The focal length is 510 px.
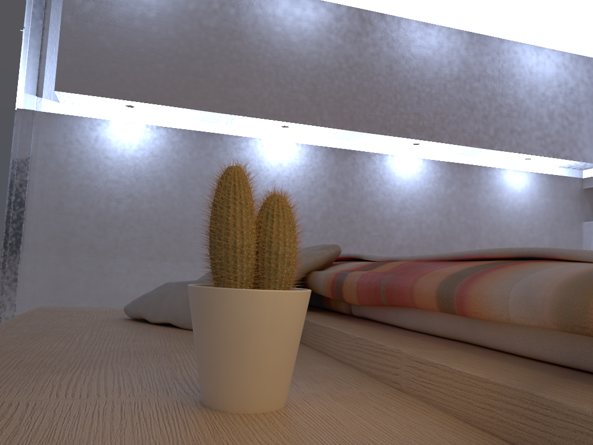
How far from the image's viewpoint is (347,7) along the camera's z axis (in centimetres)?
337

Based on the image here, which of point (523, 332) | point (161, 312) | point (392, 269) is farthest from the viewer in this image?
point (161, 312)

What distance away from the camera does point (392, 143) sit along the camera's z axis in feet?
11.7

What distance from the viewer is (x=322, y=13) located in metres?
3.31

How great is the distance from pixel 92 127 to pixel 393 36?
203cm

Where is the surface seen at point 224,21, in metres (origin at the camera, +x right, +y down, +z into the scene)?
(-0.43, -1.22, 3.12)

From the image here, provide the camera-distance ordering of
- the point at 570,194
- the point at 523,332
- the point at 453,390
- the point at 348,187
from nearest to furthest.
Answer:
the point at 453,390 < the point at 523,332 < the point at 348,187 < the point at 570,194

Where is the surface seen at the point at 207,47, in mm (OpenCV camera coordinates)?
(-531, -1047, 3070)

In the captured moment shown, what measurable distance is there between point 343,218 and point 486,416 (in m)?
2.98

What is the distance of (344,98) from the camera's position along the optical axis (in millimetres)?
3313

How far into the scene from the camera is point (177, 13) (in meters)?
3.03

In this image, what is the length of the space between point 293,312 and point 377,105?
3.00 m

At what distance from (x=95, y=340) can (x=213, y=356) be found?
0.56 metres

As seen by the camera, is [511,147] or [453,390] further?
[511,147]

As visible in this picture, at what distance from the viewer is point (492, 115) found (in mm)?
3647

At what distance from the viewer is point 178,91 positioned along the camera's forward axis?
3.00m

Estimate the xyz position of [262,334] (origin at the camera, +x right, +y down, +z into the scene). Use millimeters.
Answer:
(-36, 117, 538)

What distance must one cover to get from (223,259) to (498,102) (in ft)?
11.7

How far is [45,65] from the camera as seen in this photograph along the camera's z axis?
9.85 ft

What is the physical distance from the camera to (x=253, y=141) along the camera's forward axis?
3342 mm

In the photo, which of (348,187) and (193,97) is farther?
(348,187)

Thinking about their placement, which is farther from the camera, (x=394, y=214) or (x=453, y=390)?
(x=394, y=214)

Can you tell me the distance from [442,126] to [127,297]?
7.66 feet
